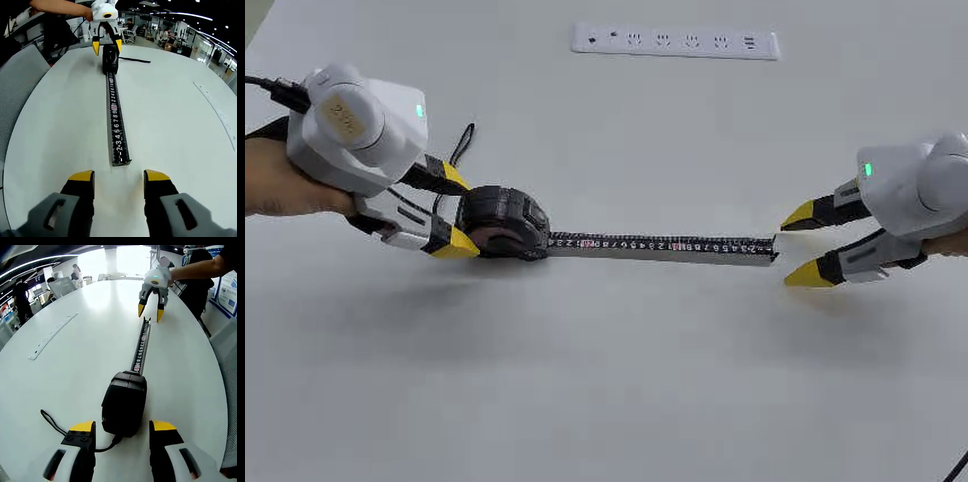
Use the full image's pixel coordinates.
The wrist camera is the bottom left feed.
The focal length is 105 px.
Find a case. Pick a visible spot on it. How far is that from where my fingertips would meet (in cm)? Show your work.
Where the fingertips would meet: at (130, 419), depth ≈ 11.6 cm
Case: at (124, 401), depth ≈ 10.0 cm
Forward = object depth - fingertip depth = 10.0 - 11.6 = -1.6 cm
Right of the fingertips ≈ -0.6 cm
Down from the fingertips ≈ -2.7 cm
Total distance = √(forward² + right² + down²) = √((-1.6)² + (-0.6)² + (-2.7)²) = 3.2 cm
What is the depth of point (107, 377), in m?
0.211
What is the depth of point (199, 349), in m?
0.268
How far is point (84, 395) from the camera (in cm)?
18.6
